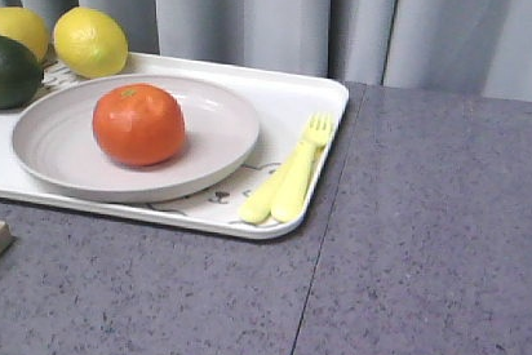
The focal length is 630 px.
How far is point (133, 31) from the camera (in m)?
0.720
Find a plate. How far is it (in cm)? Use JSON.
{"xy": [57, 150], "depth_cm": 53.7}
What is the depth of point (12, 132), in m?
0.500
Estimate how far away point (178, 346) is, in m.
0.375
